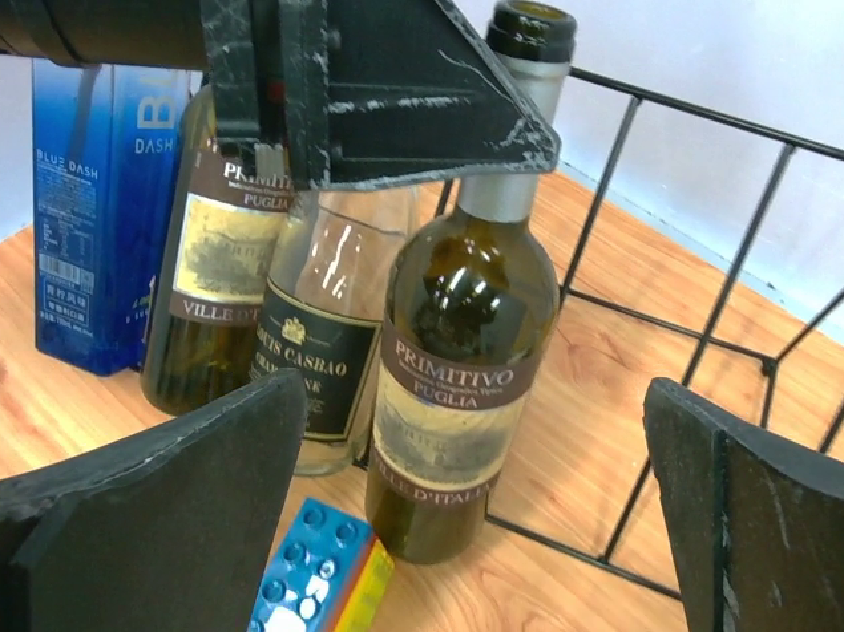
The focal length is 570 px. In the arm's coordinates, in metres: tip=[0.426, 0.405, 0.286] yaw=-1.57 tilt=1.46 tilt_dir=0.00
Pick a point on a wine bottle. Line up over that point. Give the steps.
Wine bottle: at (346, 231)
Where the gripper would land: (458, 538)
Offset right in the image ≈ -0.069 m
Offset up in the image ≈ 0.142 m
Image right, in the arm's axes = (cos(yaw), sin(yaw)) = (cos(-1.57), sin(-1.57)) = (0.001, -1.000)
Image up, in the arm's axes = (-sin(yaw), cos(yaw)) = (1.000, 0.001)
Move = offset right * image right + offset up * image up = -0.069 * (0.001, -1.000) + 0.142 * (1.000, 0.001) = (0.142, 0.069) m
Target = tip + move = (0.426, 0.405) + (0.142, 0.069) = (0.568, 0.474) m
Length of the move = sqrt(0.142^2 + 0.069^2) = 0.158 m
Already lined up (within 0.02 m)? 0.158 >= 0.02, so no
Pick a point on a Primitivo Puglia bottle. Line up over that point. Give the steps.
Primitivo Puglia bottle: at (471, 288)
Where the gripper would land: (458, 538)
Offset right in the image ≈ -0.001 m
Offset up in the image ≈ 0.061 m
Image right, in the arm's axes = (cos(yaw), sin(yaw)) = (cos(-1.57), sin(-1.57)) = (0.001, -1.000)
Image up, in the arm's axes = (-sin(yaw), cos(yaw)) = (1.000, 0.001)
Move = offset right * image right + offset up * image up = -0.001 * (0.001, -1.000) + 0.061 * (1.000, 0.001) = (0.061, 0.001) m
Target = tip + move = (0.426, 0.405) + (0.061, 0.001) = (0.487, 0.406) m
Length of the move = sqrt(0.061^2 + 0.001^2) = 0.061 m
Already lined up (within 0.02 m)? 0.061 >= 0.02, so no
